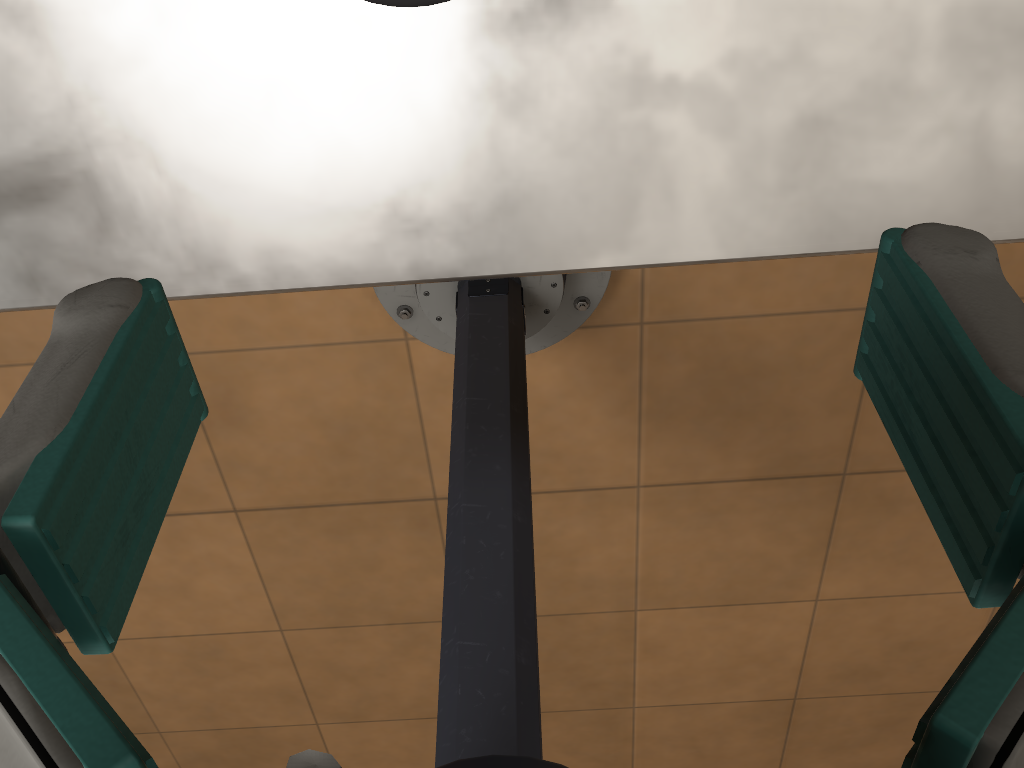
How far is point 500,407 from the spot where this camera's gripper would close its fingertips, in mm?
984

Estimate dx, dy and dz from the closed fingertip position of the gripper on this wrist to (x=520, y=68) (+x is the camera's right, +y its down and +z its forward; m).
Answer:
(0.002, -0.125, 0.269)

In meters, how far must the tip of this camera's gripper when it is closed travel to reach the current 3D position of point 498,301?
1.15

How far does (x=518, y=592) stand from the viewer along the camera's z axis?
92.0cm

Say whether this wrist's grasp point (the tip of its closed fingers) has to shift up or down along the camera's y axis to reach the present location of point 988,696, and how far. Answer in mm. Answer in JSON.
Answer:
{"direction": "down", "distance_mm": 33}

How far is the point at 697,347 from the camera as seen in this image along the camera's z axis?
1563 millimetres

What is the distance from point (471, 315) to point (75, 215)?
82.9 cm

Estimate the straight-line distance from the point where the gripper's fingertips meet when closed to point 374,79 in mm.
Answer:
303

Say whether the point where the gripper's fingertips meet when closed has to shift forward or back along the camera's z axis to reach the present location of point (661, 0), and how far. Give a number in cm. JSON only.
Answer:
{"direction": "forward", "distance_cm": 25.2}

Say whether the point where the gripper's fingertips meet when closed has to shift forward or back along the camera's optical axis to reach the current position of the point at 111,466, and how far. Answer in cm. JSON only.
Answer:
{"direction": "back", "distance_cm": 2.3}

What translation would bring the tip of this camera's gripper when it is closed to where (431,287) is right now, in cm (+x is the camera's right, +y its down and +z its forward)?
(-11.5, -12.7, 121.0)

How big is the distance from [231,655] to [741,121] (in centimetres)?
196.1

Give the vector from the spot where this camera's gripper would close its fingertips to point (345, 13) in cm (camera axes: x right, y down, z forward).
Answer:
(-6.9, -14.2, 25.3)

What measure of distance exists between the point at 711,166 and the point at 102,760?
0.40 m

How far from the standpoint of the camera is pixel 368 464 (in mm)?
1726

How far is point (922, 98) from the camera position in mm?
417

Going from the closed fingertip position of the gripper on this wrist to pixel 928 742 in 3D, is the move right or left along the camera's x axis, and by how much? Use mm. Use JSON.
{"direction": "right", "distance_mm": 31}

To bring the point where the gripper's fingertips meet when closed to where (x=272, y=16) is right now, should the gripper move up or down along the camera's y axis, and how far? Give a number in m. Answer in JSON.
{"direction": "up", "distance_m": 0.141}

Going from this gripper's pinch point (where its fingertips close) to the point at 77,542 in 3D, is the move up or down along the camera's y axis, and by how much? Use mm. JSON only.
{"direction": "down", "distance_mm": 26}

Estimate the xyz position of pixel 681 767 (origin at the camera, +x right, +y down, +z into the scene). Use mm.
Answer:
(435, 984, 2452)
